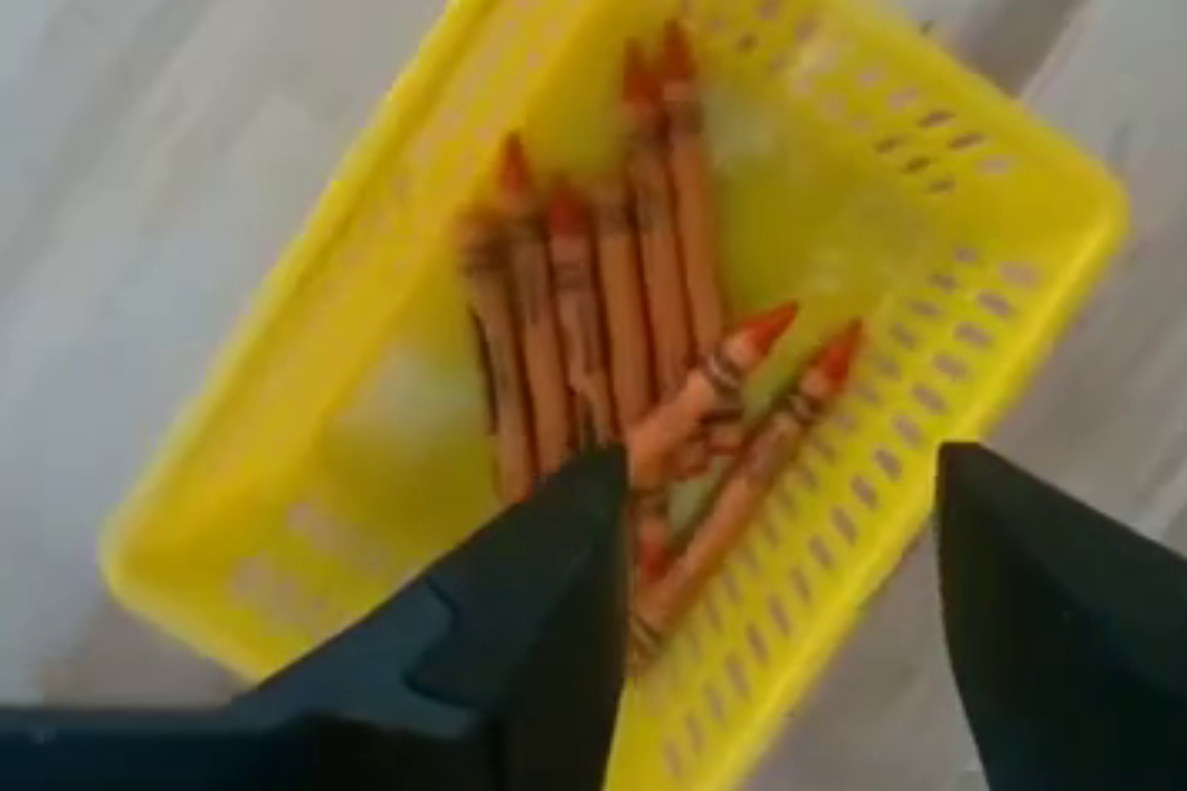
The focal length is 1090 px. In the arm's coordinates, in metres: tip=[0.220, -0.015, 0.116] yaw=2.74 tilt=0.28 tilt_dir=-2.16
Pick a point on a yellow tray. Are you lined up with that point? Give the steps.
Yellow tray: at (957, 303)
Spot straight below the gripper: (714, 360)
Offset right in the picture ≈ 0.047 m
Offset up in the picture ≈ 0.012 m
Picture right, in the arm's axes = (cos(yaw), sin(yaw)) = (cos(2.74), sin(2.74)) = (-0.920, 0.391)
Picture up, in the arm's axes = (-sin(yaw), cos(yaw)) = (-0.391, -0.920)
Move = offset right × picture right + offset up × picture up = 0.047 × (-0.920, 0.391) + 0.012 × (-0.391, -0.920) = (-0.048, 0.007) m
Target = tip + move = (0.220, -0.015) + (-0.048, 0.007) = (0.172, -0.008) m
Distance to move = √((-0.048)² + 0.007²) = 0.049 m
Lined up (within 0.02 m)? 0.049 ≥ 0.02, so no
